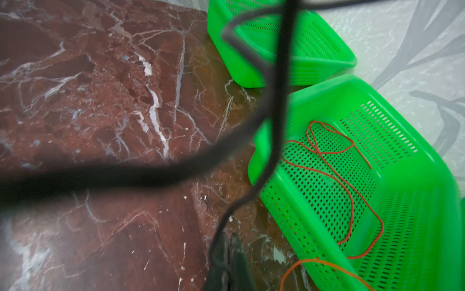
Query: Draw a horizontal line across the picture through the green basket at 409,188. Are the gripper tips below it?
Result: yes
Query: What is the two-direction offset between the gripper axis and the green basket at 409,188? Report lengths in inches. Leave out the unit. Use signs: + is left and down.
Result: [-14.2, 4.9]
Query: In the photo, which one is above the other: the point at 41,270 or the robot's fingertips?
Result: the robot's fingertips
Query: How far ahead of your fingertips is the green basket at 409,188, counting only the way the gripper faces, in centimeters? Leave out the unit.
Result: 18.6
